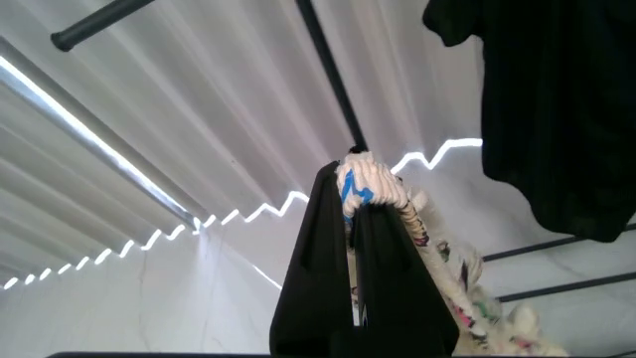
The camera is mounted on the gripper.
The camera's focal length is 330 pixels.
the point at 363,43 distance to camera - 109 cm.
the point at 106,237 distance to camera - 183 cm.
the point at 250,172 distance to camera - 151 cm.
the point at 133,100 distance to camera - 120 cm.
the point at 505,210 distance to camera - 120 cm.
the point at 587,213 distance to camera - 67 cm.
